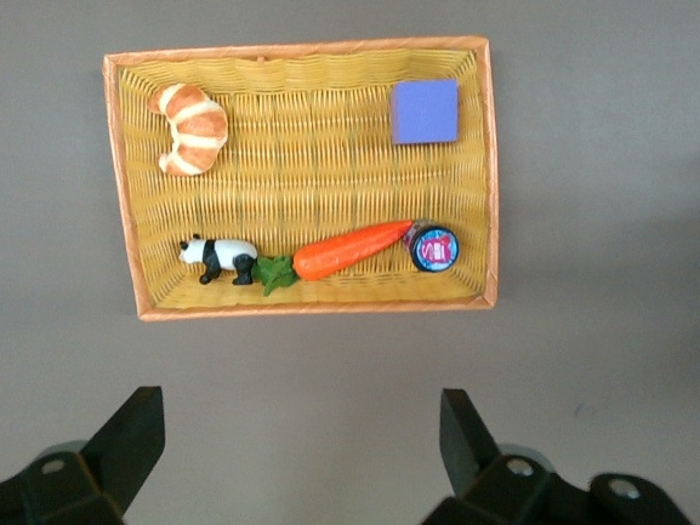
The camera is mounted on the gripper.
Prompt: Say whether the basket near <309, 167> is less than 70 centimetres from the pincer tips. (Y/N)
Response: Y

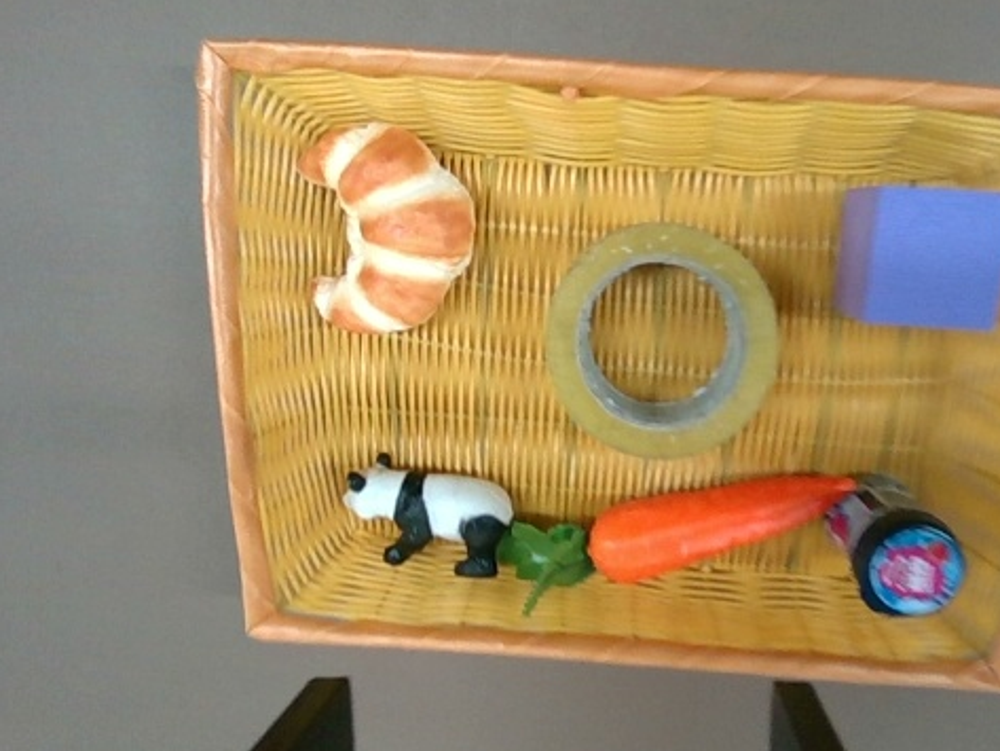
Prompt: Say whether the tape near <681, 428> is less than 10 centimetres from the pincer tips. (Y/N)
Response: N

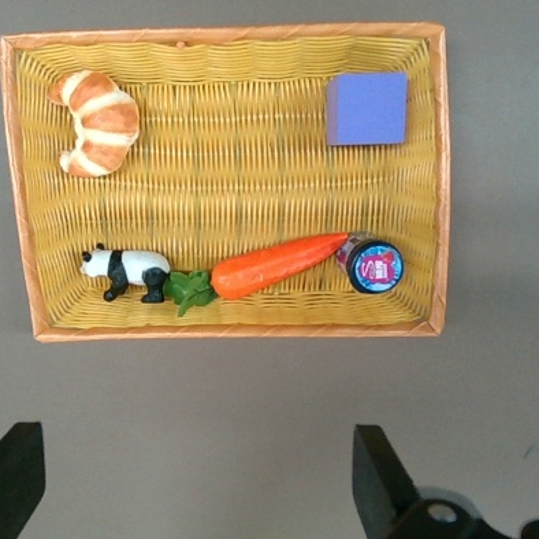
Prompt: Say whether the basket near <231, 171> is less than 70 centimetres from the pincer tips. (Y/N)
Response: Y

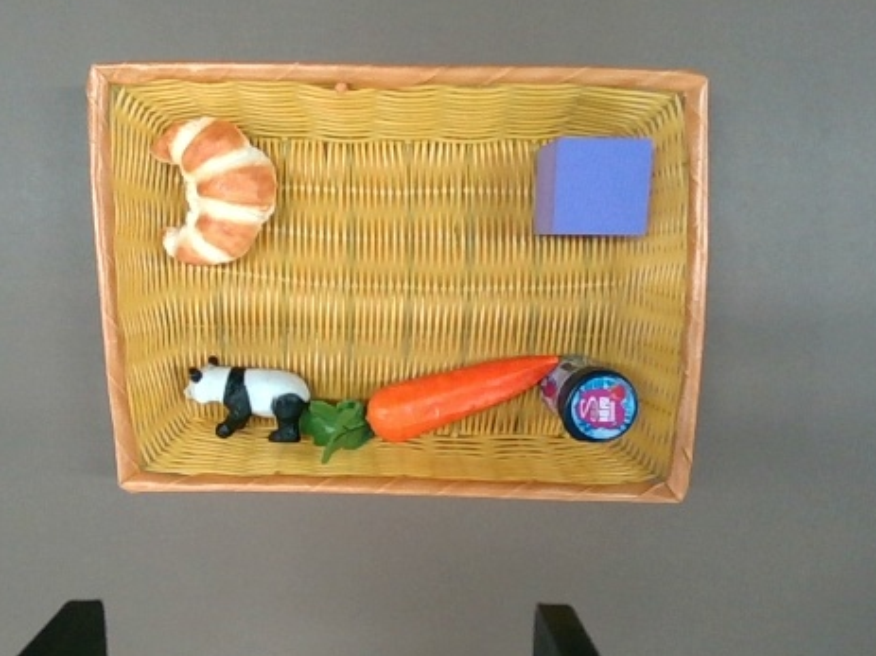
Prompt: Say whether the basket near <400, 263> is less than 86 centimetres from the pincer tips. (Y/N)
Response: Y

